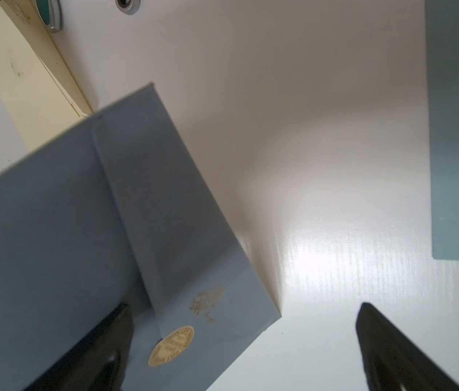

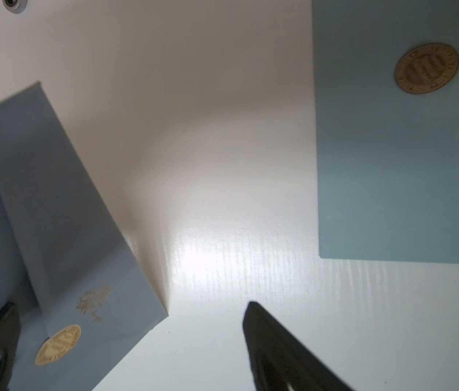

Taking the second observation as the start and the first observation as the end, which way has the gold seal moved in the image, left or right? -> right
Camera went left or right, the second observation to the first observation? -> left
